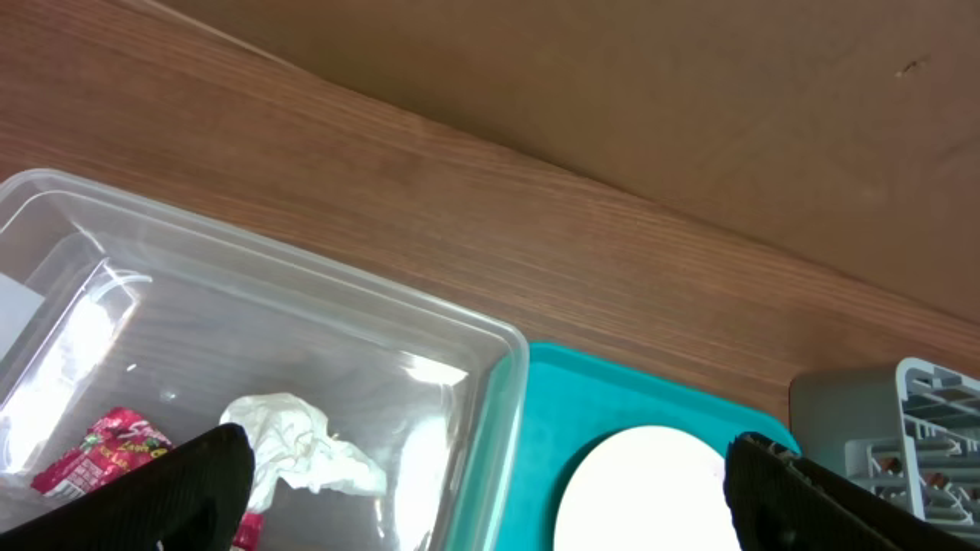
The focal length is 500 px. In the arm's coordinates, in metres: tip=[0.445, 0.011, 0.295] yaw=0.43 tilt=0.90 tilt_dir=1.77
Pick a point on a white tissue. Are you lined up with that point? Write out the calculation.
White tissue: at (300, 456)
Going straight down, the gripper lands at: (372, 479)
Offset right in the image: about -0.047 m
Offset up in the image: about 0.012 m
Image right, in the arm's axes = (cos(yaw), sin(yaw)) = (cos(0.43), sin(0.43)) = (0.909, 0.417)
Image up, in the arm's axes = (-sin(yaw), cos(yaw)) = (-0.417, 0.909)
Move = offset right * image right + offset up * image up = -0.047 * (0.909, 0.417) + 0.012 * (-0.417, 0.909) = (-0.048, -0.009) m
Goal = tip + move = (0.445, 0.011) + (-0.048, -0.009) = (0.397, 0.002) m
Length of the move = sqrt((-0.048)^2 + (-0.009)^2) = 0.049 m
Lined up (within 0.02 m)? 0.049 >= 0.02, so no
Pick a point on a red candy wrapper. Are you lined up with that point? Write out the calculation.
Red candy wrapper: at (124, 443)
Going straight down, the gripper lands at: (372, 479)
Offset right in the image: about -0.153 m
Offset up in the image: about 0.017 m
Image right, in the arm's axes = (cos(yaw), sin(yaw)) = (cos(0.43), sin(0.43)) = (0.909, 0.417)
Image up, in the arm's axes = (-sin(yaw), cos(yaw)) = (-0.417, 0.909)
Move = offset right * image right + offset up * image up = -0.153 * (0.909, 0.417) + 0.017 * (-0.417, 0.909) = (-0.146, -0.048) m
Goal = tip + move = (0.445, 0.011) + (-0.146, -0.048) = (0.299, -0.037) m
Length of the move = sqrt((-0.146)^2 + (-0.048)^2) = 0.154 m
Lined up (within 0.02 m)? 0.154 >= 0.02, so no
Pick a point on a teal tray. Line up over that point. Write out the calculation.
Teal tray: at (590, 398)
Going straight down, the gripper lands at: (372, 479)
Offset right in the image: about 0.179 m
Offset up in the image: about 0.069 m
Image right, in the arm's axes = (cos(yaw), sin(yaw)) = (cos(0.43), sin(0.43)) = (0.909, 0.417)
Image up, in the arm's axes = (-sin(yaw), cos(yaw)) = (-0.417, 0.909)
Move = offset right * image right + offset up * image up = 0.179 * (0.909, 0.417) + 0.069 * (-0.417, 0.909) = (0.134, 0.137) m
Goal = tip + move = (0.445, 0.011) + (0.134, 0.137) = (0.579, 0.148) m
Length of the move = sqrt(0.134^2 + 0.137^2) = 0.192 m
Lined up to begin with (within 0.02 m)? 0.192 >= 0.02, so no
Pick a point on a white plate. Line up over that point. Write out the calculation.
White plate: at (645, 495)
Going straight down, the gripper lands at: (372, 479)
Offset right in the image: about 0.225 m
Offset up in the image: about -0.009 m
Image right, in the arm's axes = (cos(yaw), sin(yaw)) = (cos(0.43), sin(0.43)) = (0.909, 0.417)
Image up, in the arm's axes = (-sin(yaw), cos(yaw)) = (-0.417, 0.909)
Move = offset right * image right + offset up * image up = 0.225 * (0.909, 0.417) + (-0.009) * (-0.417, 0.909) = (0.208, 0.086) m
Goal = tip + move = (0.445, 0.011) + (0.208, 0.086) = (0.653, 0.097) m
Length of the move = sqrt(0.208^2 + 0.086^2) = 0.225 m
Lined up to begin with (within 0.02 m)? 0.225 >= 0.02, so no
